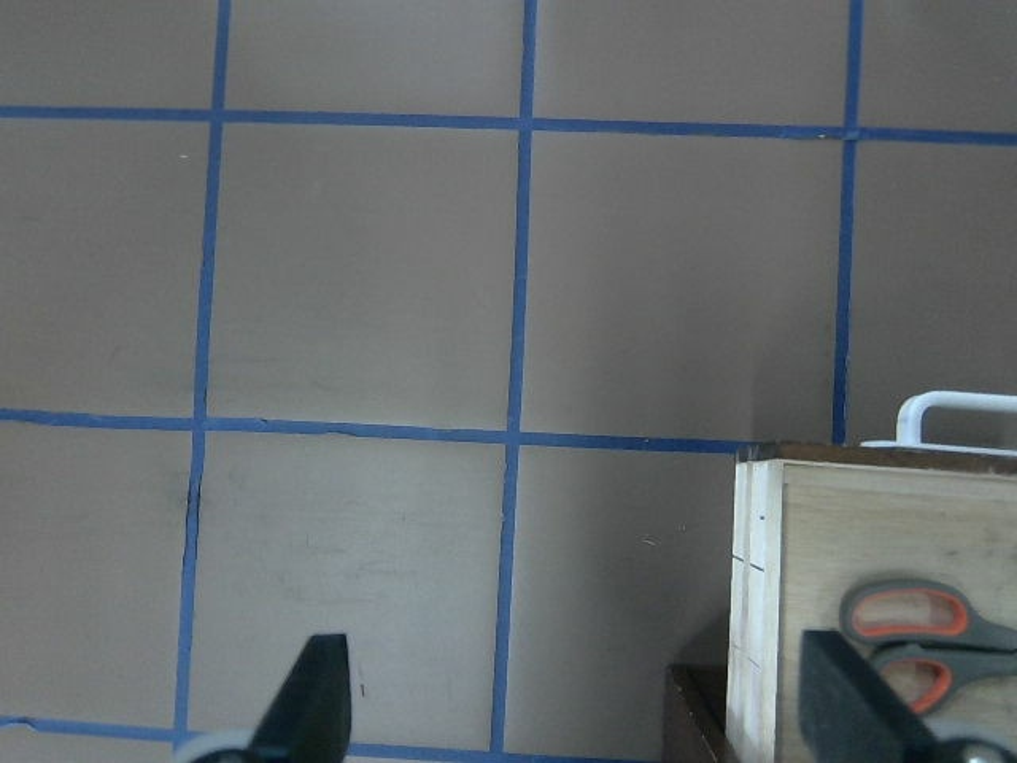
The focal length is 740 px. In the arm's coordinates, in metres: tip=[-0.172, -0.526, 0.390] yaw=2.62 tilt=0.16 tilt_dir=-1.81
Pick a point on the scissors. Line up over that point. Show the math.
Scissors: at (933, 644)
Where the gripper would land: (554, 484)
Gap right in the picture ≈ 0.212 m
Gap up in the picture ≈ -0.081 m
Picture right, in the arm's axes = (cos(yaw), sin(yaw)) = (cos(2.62), sin(2.62)) = (-0.867, 0.498)
Picture up, in the arm's axes = (-sin(yaw), cos(yaw)) = (-0.498, -0.867)
Move = gap right × picture right + gap up × picture up = 0.212 × (-0.867, 0.498) + (-0.081) × (-0.498, -0.867) = (-0.143, 0.176) m
Target = tip + move = (-0.172, -0.526) + (-0.143, 0.176) = (-0.315, -0.350) m
Distance to move = √((-0.143)² + 0.176²) = 0.227 m
Lined up before the move (within 0.02 m)? 0.227 ≥ 0.02, so no
